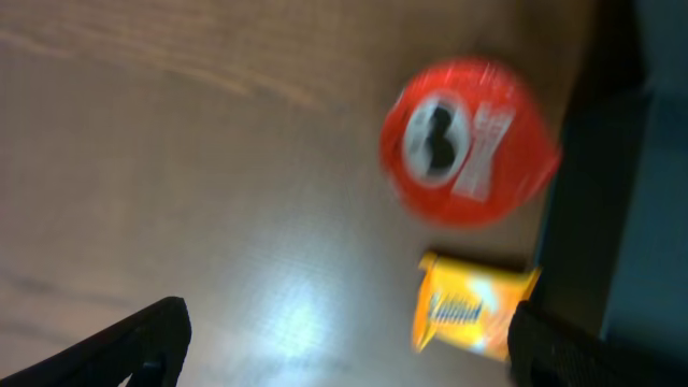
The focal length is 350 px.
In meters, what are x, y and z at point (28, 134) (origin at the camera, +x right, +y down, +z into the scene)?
(-0.271, -0.050, 0.294)

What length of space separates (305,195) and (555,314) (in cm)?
17.8

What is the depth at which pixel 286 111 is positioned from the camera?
26.4cm

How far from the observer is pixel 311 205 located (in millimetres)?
262

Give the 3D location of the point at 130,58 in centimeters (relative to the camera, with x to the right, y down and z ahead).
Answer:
(-17.6, -11.0, 28.2)

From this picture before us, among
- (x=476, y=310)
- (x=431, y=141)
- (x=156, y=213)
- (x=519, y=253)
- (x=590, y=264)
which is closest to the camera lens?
(x=431, y=141)

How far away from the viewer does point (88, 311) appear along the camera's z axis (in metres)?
0.287

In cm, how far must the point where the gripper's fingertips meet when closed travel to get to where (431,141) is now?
9.0

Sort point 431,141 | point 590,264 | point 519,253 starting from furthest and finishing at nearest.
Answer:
point 519,253
point 590,264
point 431,141

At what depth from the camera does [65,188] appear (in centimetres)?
29.0

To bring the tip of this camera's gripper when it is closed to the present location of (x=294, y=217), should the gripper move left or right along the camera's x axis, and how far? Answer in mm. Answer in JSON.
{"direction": "left", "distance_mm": 38}

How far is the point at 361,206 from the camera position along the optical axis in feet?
0.842

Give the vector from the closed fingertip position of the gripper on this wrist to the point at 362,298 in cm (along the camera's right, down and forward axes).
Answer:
(1.3, 4.3, 16.1)

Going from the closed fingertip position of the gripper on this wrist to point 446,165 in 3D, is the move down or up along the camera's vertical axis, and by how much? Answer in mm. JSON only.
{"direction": "up", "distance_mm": 46}

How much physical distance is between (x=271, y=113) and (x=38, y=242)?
23.1 cm

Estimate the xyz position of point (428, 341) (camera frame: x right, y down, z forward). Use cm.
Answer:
(5.4, 9.7, 22.9)

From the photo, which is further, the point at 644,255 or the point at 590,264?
the point at 644,255

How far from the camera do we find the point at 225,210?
271 mm

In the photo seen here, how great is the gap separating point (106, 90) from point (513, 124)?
30.6cm

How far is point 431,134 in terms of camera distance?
154 mm

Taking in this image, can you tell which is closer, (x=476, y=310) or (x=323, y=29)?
(x=476, y=310)

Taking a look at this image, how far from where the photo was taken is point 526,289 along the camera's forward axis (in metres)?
0.221

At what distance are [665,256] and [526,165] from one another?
0.166 metres

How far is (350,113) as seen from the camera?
0.258m

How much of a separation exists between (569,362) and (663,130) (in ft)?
0.685

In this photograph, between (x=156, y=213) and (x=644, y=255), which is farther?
(x=156, y=213)

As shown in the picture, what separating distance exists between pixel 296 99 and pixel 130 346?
218mm
